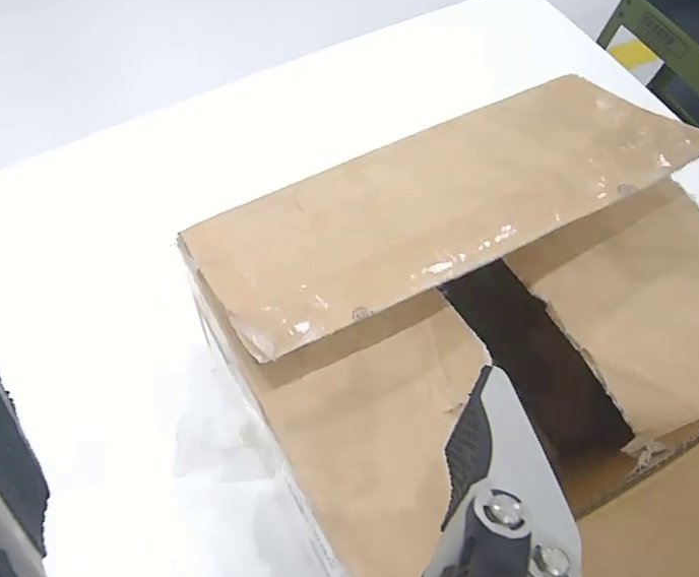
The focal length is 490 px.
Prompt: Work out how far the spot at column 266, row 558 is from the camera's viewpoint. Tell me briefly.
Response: Maybe 35.1 cm.

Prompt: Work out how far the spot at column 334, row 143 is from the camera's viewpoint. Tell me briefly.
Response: Maybe 55.7 cm.

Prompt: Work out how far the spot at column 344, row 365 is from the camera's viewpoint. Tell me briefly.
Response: Maybe 25.2 cm.

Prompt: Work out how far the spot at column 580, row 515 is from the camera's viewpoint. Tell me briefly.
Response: Maybe 24.9 cm.

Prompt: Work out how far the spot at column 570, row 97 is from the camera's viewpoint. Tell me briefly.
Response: Maybe 38.3 cm.

